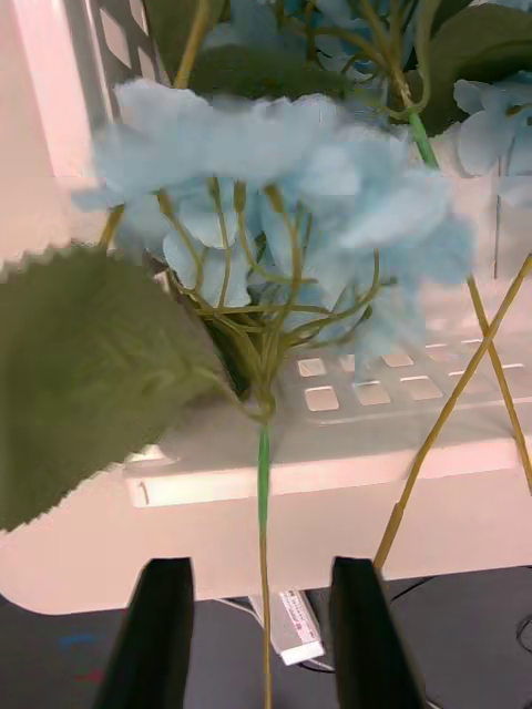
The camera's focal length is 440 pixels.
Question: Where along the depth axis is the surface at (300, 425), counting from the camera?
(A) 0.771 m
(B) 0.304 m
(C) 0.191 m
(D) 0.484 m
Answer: C

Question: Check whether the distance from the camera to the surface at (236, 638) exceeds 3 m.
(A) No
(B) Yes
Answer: A

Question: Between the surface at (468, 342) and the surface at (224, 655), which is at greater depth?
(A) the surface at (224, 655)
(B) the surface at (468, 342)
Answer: A

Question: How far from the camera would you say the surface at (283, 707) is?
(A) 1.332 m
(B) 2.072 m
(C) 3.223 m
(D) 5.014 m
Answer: A

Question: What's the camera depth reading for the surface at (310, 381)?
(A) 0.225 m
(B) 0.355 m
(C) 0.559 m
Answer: A

